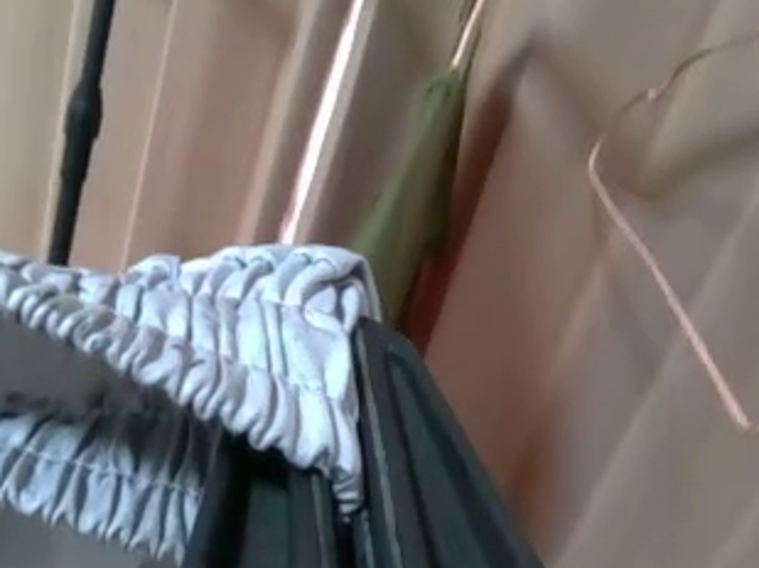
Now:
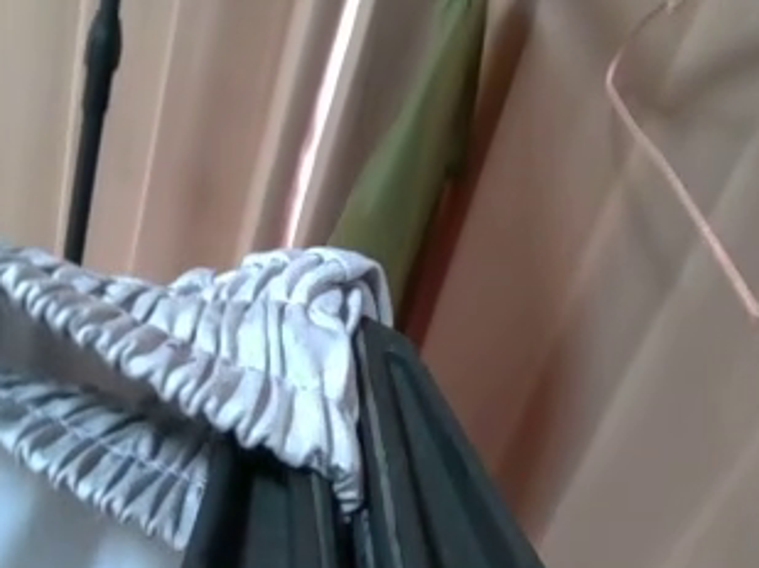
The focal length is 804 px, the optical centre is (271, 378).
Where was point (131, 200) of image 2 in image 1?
[109, 268]
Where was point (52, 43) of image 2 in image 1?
[35, 110]
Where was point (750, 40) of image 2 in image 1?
[730, 131]
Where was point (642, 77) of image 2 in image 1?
[622, 162]
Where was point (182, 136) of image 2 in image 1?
[161, 207]
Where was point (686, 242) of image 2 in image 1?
[667, 331]
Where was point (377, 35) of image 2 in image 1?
[357, 114]
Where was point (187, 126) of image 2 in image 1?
[166, 197]
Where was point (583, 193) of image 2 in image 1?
[564, 277]
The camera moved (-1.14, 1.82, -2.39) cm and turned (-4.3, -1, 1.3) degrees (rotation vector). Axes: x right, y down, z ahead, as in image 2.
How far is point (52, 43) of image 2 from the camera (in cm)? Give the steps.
In image 1: (35, 110)
Lens distortion: small
With the camera's turn undone = (35, 110) rotated by (4.3, 1, -1.3) degrees = (37, 48)
Disparity in x = 37 − 52 = -15 px
Pixels from centre = 37 − 271 = -234 px
Depth = (focal length × move right − pixels from centre × move ahead) / disparity = (804 × (-1.14) − (-234) × (-2.39)) / (-15) = (-916.56 − 559.26) / (-15) = -1475.82 / (-15) = 98.4 cm
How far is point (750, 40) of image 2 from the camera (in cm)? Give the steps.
In image 1: (730, 131)
Lens distortion: small
With the camera's turn undone = (730, 131) rotated by (4.3, 1, -1.3) degrees = (755, 49)
Disparity in y = 49 − 40 = 9 px, too small to triangulate
Estimated depth ≈ 57.6 cm
